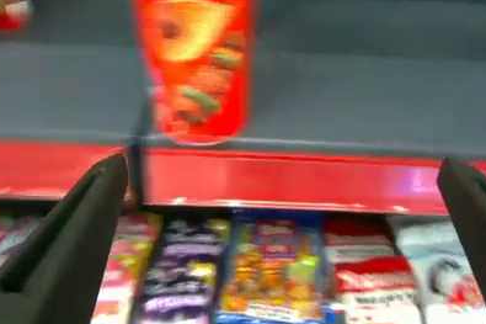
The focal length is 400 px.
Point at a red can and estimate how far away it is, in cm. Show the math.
Position in the image: (191, 51)
Edges: (143, 51), (250, 51)
Span in pixels = 250 - 143 = 107 px
Actual span ≈ 6.7 cm
Depth = focal length · actual span / span in pixels = 400 · 6.7 / 107 = 25.0 cm
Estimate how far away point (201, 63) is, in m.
0.24
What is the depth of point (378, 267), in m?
0.65
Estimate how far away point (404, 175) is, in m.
0.28
